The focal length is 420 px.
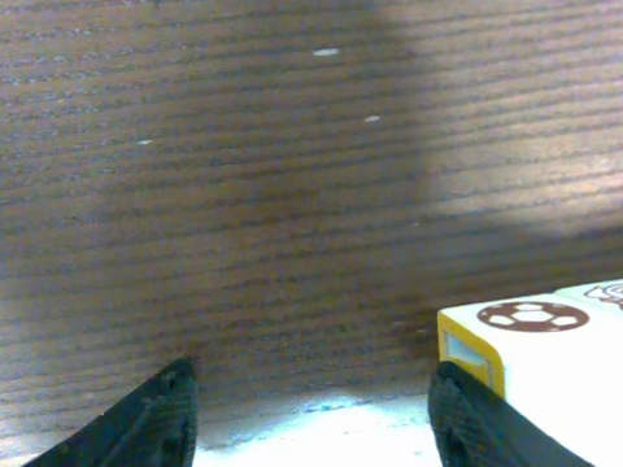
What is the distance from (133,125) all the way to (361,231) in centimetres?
5.6

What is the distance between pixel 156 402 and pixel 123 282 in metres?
0.032

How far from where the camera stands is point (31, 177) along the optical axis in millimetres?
90

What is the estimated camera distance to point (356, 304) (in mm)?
100

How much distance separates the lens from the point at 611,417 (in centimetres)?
8.3

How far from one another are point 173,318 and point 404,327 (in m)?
0.054

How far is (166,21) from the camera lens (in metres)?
0.090

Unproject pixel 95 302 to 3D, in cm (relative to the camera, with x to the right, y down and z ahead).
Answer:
(-4.8, 1.5, 9.4)

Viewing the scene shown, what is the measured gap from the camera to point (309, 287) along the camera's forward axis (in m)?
0.099

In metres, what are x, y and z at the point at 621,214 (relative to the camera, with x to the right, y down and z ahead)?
(0.079, -0.005, 0.106)

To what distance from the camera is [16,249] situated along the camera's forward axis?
0.298ft

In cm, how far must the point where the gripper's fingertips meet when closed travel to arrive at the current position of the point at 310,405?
1.0

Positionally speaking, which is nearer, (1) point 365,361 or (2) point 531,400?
(2) point 531,400

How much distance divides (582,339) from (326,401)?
0.188ft

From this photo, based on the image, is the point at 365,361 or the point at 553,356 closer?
the point at 553,356

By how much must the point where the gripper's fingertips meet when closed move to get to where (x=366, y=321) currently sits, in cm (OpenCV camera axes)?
(1.4, -1.3, 0.6)

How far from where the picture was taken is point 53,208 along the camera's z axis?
9.1 cm

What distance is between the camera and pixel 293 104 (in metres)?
0.094

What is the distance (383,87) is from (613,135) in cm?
6.0

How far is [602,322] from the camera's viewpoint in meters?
0.087

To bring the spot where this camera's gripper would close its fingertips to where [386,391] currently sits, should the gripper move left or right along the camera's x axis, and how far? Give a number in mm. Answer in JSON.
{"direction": "right", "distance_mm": 19}

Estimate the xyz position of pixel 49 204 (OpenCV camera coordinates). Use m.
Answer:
(-0.056, -0.006, 0.091)

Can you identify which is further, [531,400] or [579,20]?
[579,20]

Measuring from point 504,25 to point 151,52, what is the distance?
0.265ft
